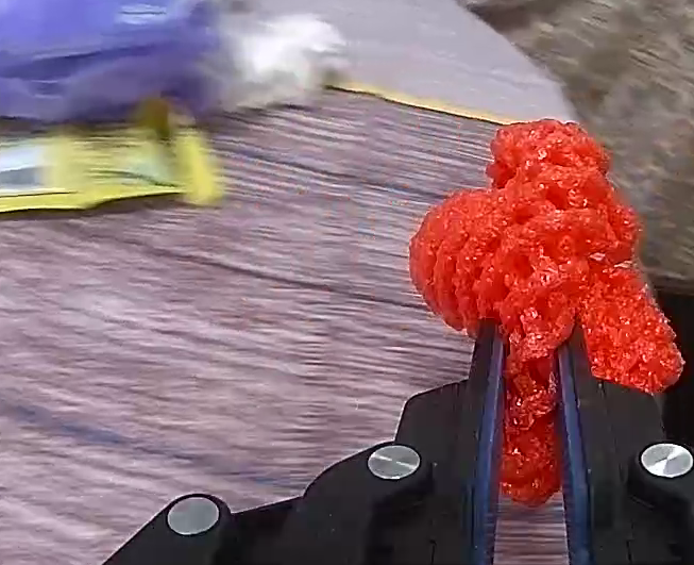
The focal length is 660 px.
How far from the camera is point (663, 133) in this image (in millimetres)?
704

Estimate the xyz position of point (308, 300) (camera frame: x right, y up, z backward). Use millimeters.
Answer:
(-15, -7, -248)

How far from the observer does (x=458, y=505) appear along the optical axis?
0.258 feet

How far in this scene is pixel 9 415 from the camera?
0.187 m

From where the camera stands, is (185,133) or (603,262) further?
(185,133)

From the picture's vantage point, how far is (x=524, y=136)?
0.482ft

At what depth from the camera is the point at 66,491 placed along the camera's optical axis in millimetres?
175

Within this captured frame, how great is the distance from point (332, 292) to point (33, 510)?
0.457 ft

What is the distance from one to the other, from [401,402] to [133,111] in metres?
0.172

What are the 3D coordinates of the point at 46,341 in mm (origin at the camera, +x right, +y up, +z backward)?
(-106, -24, -210)

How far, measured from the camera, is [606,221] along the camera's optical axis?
5.21 inches

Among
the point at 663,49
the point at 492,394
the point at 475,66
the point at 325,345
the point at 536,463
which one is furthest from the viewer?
the point at 663,49

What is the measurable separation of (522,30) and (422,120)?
419 millimetres

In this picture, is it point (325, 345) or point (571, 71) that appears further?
point (571, 71)

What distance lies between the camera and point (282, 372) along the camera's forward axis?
0.222 m

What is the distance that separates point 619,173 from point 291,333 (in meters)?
0.648

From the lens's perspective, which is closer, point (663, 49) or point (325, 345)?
point (325, 345)

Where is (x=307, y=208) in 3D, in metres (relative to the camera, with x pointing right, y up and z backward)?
(-0.017, 0.032, -0.286)

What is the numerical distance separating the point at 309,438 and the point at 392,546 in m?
0.132

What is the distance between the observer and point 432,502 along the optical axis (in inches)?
3.17

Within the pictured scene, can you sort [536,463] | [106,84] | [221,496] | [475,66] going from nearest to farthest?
[536,463], [221,496], [106,84], [475,66]

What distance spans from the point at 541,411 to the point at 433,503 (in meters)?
0.041

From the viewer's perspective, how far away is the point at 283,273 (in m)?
0.255
